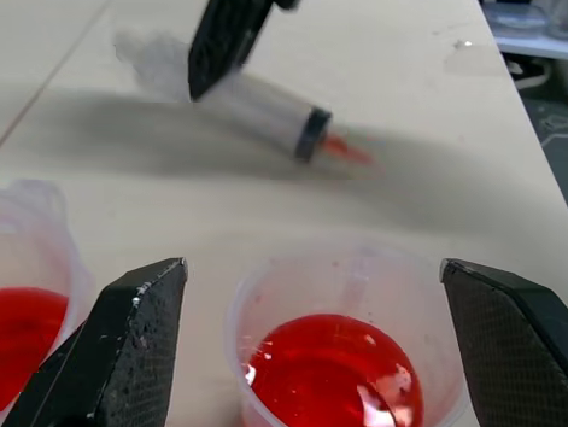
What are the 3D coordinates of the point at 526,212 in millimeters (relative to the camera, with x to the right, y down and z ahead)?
(158, 0, 315)

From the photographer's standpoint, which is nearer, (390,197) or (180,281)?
(180,281)

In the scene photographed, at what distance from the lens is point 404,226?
11.52 inches

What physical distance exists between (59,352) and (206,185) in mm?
241

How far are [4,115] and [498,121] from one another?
379 mm

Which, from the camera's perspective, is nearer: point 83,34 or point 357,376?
point 357,376

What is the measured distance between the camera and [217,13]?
27.3 centimetres

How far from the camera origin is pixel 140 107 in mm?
351

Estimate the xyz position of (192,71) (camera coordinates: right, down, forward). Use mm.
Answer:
(-56, -86, 293)

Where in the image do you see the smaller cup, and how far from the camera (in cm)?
(337, 389), 18.1 cm

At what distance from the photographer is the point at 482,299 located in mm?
83

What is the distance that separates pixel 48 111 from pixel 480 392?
352mm

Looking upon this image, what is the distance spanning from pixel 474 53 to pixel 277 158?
0.877 ft

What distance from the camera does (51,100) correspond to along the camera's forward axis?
358mm

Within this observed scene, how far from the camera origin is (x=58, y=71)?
0.39 metres

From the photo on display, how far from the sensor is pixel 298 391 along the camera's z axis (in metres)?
0.18

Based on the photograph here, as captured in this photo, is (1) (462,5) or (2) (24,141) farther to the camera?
(1) (462,5)

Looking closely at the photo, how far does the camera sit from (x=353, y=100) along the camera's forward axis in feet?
1.26
